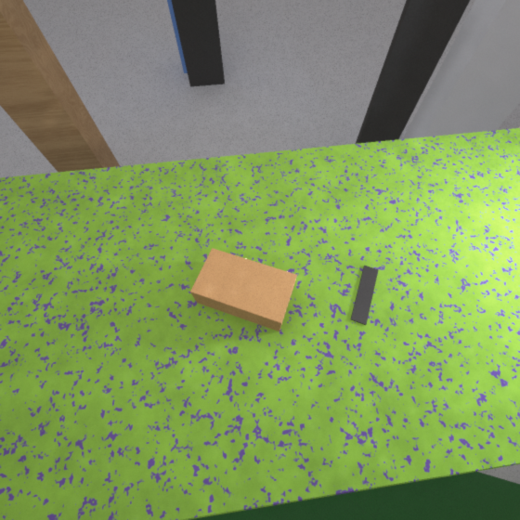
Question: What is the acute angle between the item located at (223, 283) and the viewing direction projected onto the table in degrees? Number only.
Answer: 70

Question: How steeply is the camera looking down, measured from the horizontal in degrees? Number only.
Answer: 62

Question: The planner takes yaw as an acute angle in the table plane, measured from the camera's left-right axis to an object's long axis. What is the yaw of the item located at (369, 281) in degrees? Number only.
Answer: 68

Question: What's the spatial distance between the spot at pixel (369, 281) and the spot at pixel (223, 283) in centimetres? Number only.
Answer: 29.1

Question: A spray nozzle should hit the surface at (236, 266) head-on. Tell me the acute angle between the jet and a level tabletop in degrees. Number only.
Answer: 90

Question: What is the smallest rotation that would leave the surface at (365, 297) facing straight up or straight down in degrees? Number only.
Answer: 0

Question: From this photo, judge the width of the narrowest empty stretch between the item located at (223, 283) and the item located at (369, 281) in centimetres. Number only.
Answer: 11.9

